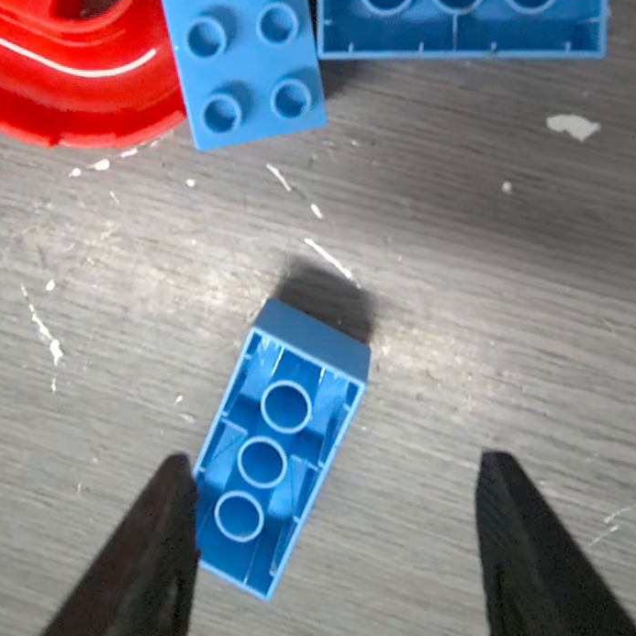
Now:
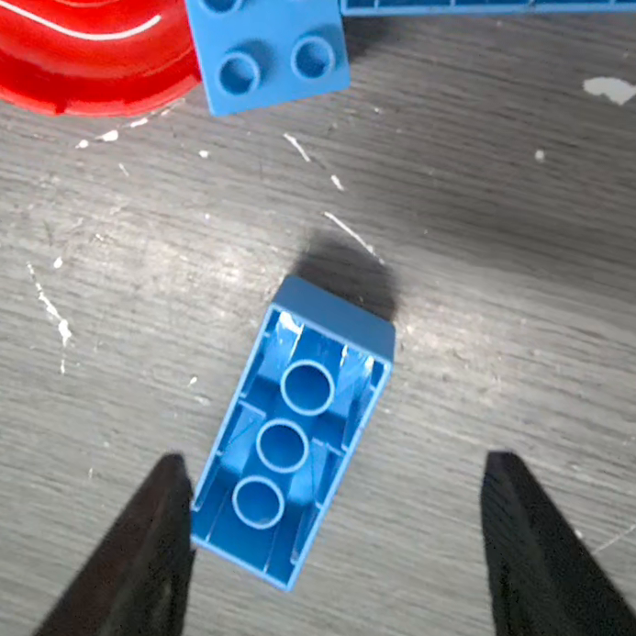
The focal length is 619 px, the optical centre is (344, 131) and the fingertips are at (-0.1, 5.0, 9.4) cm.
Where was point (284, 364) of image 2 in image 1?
[265, 384]
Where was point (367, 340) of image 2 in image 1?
[343, 361]
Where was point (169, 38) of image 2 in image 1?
[158, 75]
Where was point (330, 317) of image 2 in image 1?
[308, 340]
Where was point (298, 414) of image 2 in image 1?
[278, 432]
